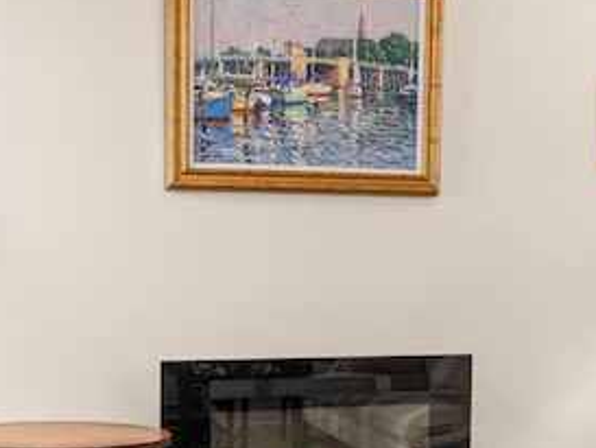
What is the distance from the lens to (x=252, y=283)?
249 cm

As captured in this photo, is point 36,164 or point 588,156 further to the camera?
point 588,156

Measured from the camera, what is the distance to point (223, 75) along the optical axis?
248 centimetres

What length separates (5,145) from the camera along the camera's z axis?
2.33m

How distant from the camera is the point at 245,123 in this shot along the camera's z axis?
2.50 metres

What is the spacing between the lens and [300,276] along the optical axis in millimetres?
2527

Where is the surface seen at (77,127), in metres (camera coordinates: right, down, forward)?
(-0.55, -0.24, 2.38)

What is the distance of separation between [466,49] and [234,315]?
1003mm

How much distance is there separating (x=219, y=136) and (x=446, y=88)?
67cm

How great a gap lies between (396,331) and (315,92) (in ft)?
2.26

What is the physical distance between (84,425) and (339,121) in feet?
3.45

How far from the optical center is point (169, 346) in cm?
241

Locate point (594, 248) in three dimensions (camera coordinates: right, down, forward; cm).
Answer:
(88, 7, 278)

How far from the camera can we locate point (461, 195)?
2675 mm

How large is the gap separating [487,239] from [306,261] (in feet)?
1.79

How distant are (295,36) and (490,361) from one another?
1.06 meters

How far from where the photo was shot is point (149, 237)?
2.42m

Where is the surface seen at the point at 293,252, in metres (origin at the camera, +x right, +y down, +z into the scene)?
(-0.01, 0.08, 2.53)

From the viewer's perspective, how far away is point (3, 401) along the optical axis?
2289 mm
